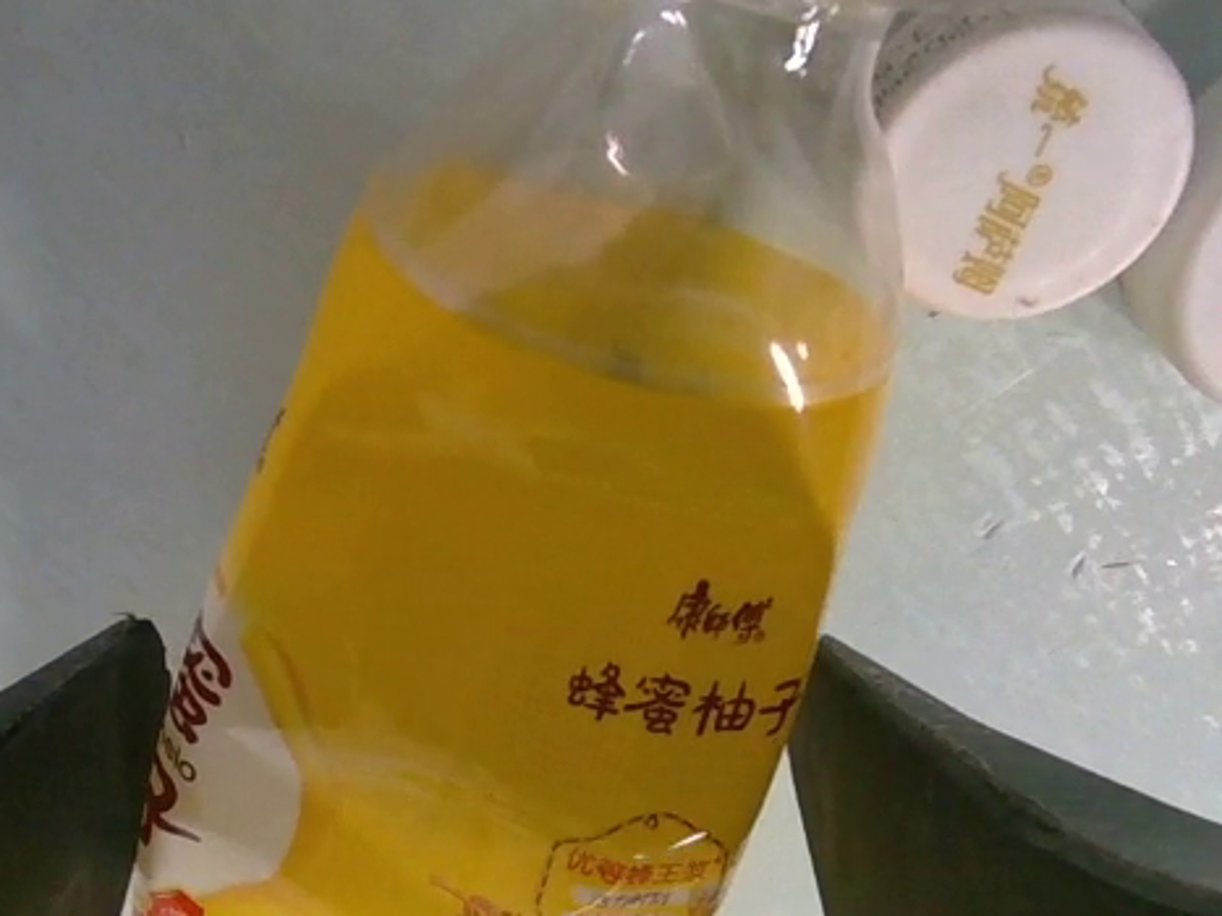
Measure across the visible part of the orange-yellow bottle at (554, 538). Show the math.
Real size ≈ 5.4 cm
Edge pixels: (262, 455), (818, 614)
Size in the image = √((818 - 262)² + (614 - 455)²) = 578 px
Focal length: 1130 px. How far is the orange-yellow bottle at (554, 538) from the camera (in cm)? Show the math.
Distance = focal length × real size / size in the image = 1130 × 5.4 / 578 = 10.6 cm
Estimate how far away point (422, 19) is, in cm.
11.1
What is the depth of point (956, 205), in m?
0.104
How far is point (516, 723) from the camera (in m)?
0.107
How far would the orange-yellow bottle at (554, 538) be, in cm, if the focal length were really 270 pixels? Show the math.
Distance = focal length × real size / size in the image = 270 × 5.4 / 578 = 2.5 cm
